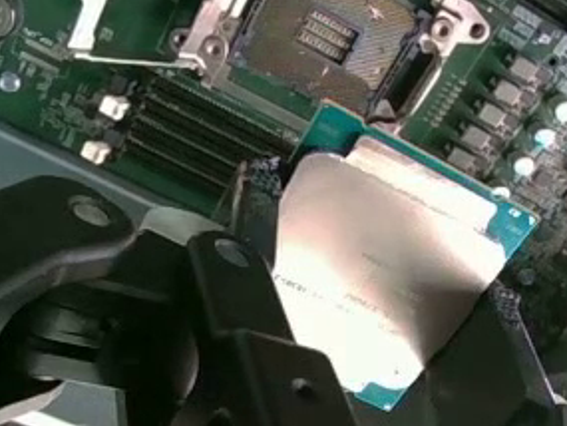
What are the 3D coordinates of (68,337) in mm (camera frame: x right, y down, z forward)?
(-28, 16, 103)

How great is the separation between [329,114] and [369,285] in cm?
3.3

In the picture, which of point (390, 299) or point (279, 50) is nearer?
point (390, 299)

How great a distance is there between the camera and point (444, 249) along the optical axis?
0.143m

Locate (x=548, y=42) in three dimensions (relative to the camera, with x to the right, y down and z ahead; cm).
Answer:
(9.9, -6.3, 29.8)

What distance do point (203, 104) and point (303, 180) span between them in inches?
7.15

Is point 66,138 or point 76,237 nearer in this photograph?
point 76,237

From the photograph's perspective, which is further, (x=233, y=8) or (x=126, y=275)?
(x=233, y=8)

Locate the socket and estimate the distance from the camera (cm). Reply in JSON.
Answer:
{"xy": [329, 26], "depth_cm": 29.7}

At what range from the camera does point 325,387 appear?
0.089m

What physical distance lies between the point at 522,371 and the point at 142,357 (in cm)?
6.3

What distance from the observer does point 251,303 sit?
102 millimetres

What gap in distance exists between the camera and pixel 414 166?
0.141 meters

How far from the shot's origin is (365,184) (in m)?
0.139

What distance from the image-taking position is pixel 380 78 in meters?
0.305

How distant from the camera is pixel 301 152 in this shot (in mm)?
139

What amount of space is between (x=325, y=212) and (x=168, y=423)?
53 millimetres

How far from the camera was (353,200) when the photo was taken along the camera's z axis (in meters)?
0.140
